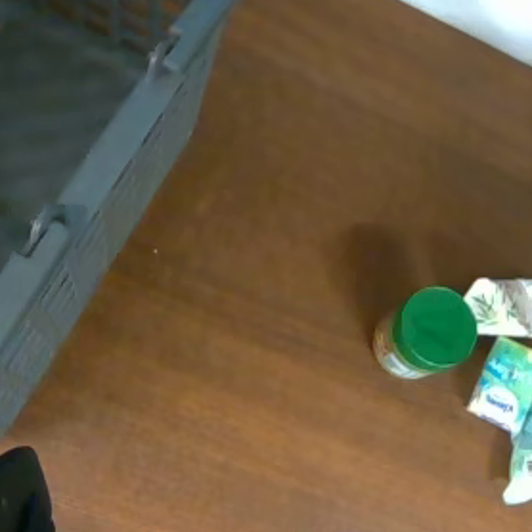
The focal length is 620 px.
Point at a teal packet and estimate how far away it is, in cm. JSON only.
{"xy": [515, 366], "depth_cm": 56.4}
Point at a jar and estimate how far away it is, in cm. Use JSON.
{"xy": [425, 333], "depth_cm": 50.1}
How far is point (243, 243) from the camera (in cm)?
57.1
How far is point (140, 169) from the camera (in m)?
0.400
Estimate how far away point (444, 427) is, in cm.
56.5
